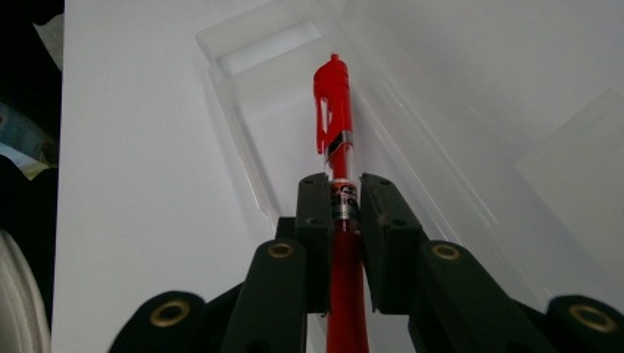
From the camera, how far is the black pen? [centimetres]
Not in the image
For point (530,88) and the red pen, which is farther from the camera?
point (530,88)
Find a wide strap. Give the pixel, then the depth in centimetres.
No wide strap in this image
